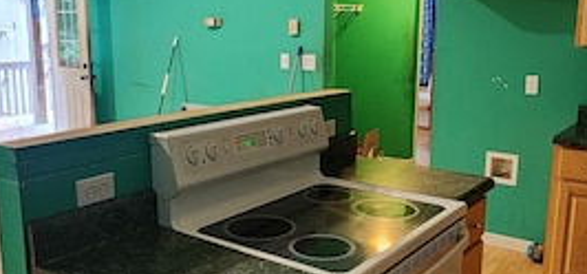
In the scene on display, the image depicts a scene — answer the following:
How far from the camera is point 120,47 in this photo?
6.21m

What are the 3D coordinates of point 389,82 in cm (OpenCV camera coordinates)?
(88, -49, 566)

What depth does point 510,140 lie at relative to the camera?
3.81 m

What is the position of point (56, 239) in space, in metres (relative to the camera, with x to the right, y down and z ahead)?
(-0.58, 0.25, 1.51)

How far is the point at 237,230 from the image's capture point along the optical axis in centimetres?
173

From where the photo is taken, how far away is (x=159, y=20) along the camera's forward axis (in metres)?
5.77

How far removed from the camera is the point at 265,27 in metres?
4.98

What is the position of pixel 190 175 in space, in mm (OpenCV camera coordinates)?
(-283, 108, 1695)

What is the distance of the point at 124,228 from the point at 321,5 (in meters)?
3.29

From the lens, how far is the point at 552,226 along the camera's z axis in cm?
311

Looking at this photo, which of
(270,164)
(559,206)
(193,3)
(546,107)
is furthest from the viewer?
(193,3)

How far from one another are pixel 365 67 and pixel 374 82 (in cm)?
16

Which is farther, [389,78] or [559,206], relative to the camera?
[389,78]

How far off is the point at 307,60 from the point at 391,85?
3.93 feet

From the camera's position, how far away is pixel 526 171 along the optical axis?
3.78 meters

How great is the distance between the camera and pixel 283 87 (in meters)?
4.95

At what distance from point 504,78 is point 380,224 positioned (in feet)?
7.67

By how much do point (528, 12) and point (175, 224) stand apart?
2.72 meters

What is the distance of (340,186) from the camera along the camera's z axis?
2.14 m

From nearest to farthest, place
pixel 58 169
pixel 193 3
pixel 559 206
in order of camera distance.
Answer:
pixel 58 169 < pixel 559 206 < pixel 193 3

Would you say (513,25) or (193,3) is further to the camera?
(193,3)

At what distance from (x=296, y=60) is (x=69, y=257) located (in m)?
3.49

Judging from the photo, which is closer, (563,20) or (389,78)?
(563,20)
